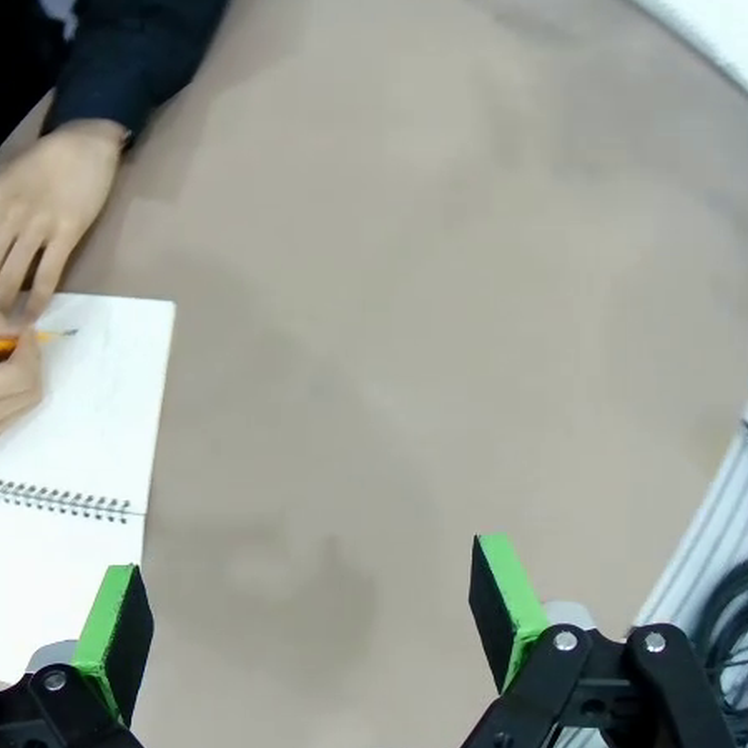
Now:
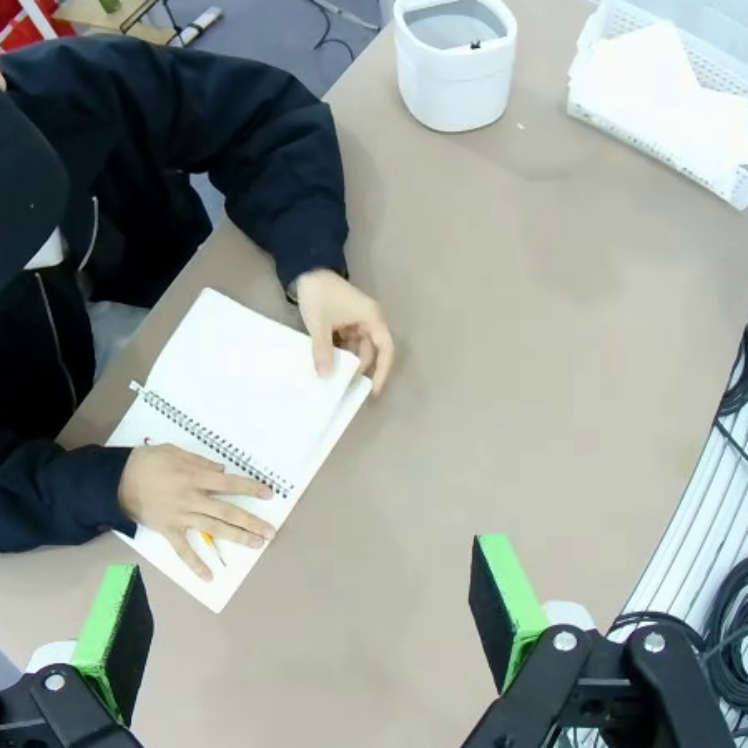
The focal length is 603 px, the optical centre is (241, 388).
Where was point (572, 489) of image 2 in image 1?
[595, 477]
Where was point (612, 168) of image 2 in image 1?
[655, 70]
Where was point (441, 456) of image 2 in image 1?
[427, 417]
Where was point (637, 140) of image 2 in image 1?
[686, 45]
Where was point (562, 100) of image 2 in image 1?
out of view
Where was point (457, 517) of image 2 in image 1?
[444, 510]
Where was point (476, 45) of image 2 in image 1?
out of view
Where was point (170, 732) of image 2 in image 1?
out of view
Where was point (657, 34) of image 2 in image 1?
out of view
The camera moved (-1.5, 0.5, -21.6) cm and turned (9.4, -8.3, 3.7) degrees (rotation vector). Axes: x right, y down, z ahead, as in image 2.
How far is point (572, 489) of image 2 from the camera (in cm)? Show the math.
In image 1: (595, 477)
Lens distortion: too large to triangulate
Depth by eye ≈ 56.3 cm
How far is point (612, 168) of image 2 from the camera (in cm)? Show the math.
In image 1: (655, 70)
Lens distortion: too large to triangulate
Depth by eye ≈ 66.1 cm
